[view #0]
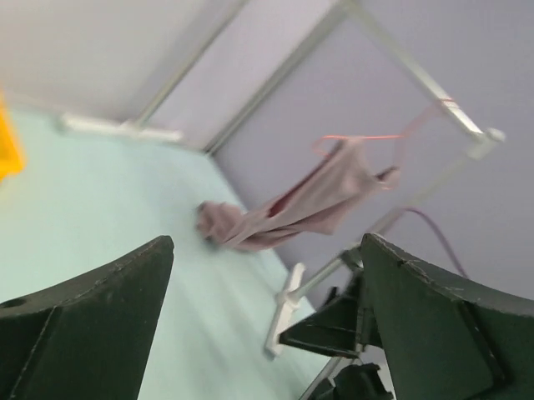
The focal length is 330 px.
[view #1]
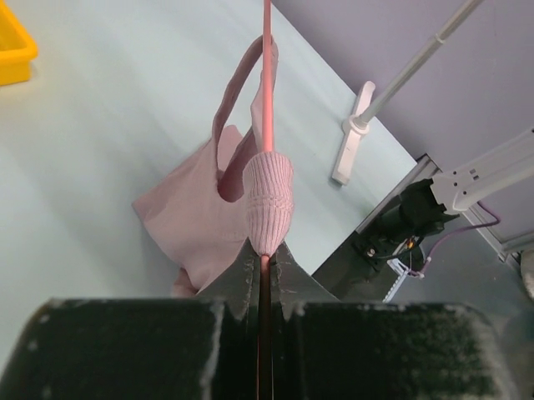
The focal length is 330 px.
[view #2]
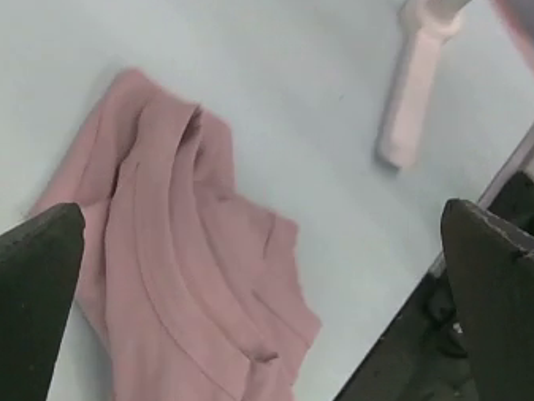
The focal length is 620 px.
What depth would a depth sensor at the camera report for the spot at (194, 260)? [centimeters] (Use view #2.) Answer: 41.0 cm from the camera.
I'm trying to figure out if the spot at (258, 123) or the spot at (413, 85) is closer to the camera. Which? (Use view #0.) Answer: Going with the spot at (413, 85).
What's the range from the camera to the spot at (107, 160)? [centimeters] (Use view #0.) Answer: I'd say 67.5 cm.
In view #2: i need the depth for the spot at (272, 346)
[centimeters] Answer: Approximately 41.4 cm.
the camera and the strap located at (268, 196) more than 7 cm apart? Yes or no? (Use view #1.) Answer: yes
